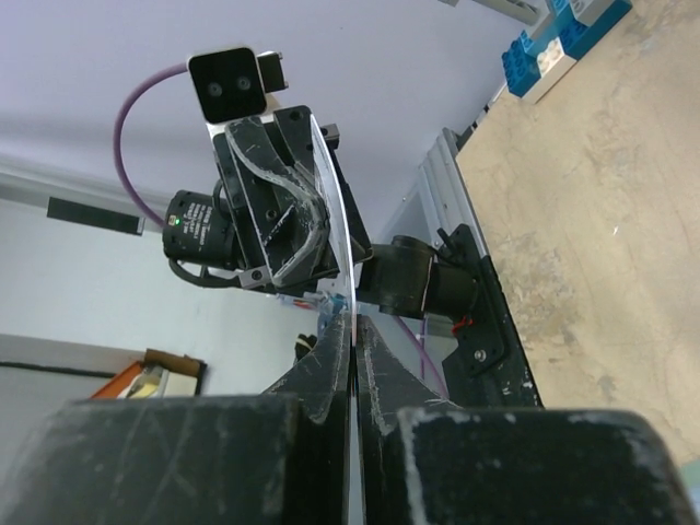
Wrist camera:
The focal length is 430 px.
### For the surface at [556, 304] and the surface at [469, 188], which is farther from the camera?
The surface at [469, 188].

### Is it the surface at [4, 354] or the surface at [364, 24] that's closer to the camera?
The surface at [364, 24].

### The surface at [545, 354] to the surface at [4, 354], how far in inches?
Approx. 103.0 inches.

